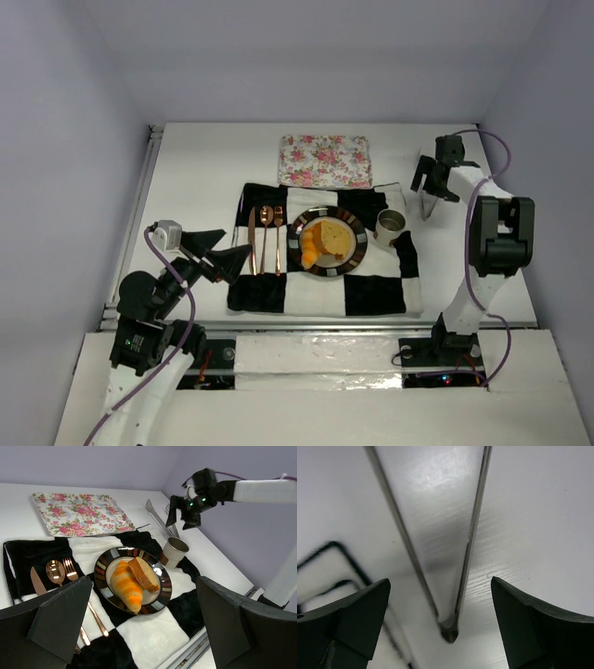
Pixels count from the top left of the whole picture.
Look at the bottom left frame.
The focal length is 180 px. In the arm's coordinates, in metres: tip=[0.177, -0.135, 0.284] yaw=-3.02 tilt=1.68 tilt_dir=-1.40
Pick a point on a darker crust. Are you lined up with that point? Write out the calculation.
Darker crust: pixel (143, 573)
Going straight down, the gripper lands at: (85, 668)
Error right in the image: about 0.074 m
Error up in the image: about 0.188 m
Image right, in the arm's axes = (cos(yaw), sin(yaw)) = (cos(-3.02), sin(-3.02)) = (-0.993, -0.121)
Image up, in the arm's axes = (-sin(yaw), cos(yaw)) = (0.121, -0.993)
Move = error right * image right + error up * image up = 0.074 * (-0.993, -0.121) + 0.188 * (0.121, -0.993) = (-0.051, -0.196) m
New position = tip + move = (0.177, -0.135) + (-0.051, -0.196) = (0.126, -0.331) m
Distance to move = sqrt((-0.051)^2 + (-0.196)^2) = 0.203 m
Lined up (within 0.02 m)? 0.203 >= 0.02, so no
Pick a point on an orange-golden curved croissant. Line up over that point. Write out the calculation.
Orange-golden curved croissant: pixel (126, 585)
Going straight down, the gripper lands at: (85, 668)
Error right in the image: about 0.046 m
Error up in the image: about 0.169 m
Image right, in the arm's axes = (cos(yaw), sin(yaw)) = (cos(-3.02), sin(-3.02)) = (-0.993, -0.121)
Image up, in the arm's axes = (-sin(yaw), cos(yaw)) = (0.121, -0.993)
Move = error right * image right + error up * image up = 0.046 * (-0.993, -0.121) + 0.169 * (0.121, -0.993) = (-0.025, -0.173) m
New position = tip + move = (0.177, -0.135) + (-0.025, -0.173) = (0.152, -0.308) m
Distance to move = sqrt((-0.025)^2 + (-0.173)^2) = 0.175 m
Lined up before moving (within 0.02 m)? 0.175 >= 0.02, so no
